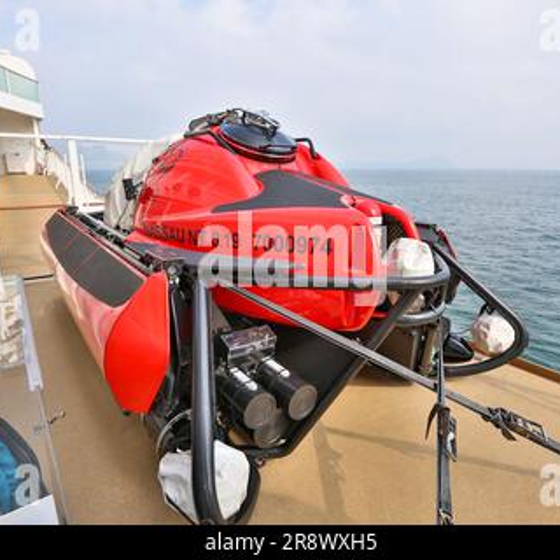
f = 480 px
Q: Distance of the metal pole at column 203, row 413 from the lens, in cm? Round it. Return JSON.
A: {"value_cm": 147}
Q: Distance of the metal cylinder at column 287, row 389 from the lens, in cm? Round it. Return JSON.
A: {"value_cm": 166}
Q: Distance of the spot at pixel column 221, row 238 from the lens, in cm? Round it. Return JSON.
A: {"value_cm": 178}
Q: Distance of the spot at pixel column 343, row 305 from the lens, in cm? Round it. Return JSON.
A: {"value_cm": 166}
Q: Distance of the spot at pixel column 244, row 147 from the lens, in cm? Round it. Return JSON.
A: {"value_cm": 204}
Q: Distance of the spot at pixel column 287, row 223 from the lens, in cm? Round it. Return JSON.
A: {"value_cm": 166}
